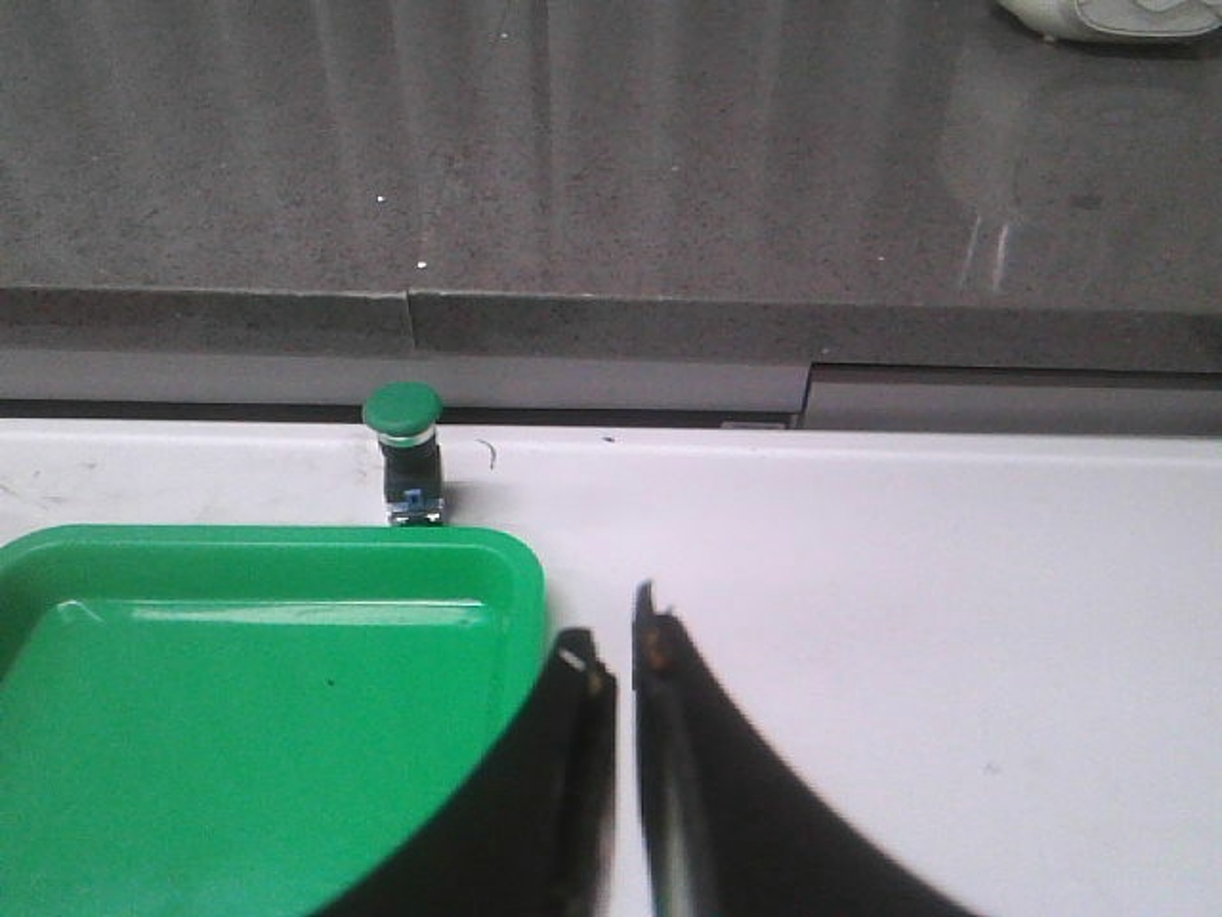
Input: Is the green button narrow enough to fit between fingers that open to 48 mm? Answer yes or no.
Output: Yes.
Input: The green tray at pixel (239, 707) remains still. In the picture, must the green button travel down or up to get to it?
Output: Down.
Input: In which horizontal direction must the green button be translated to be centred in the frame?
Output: Right.
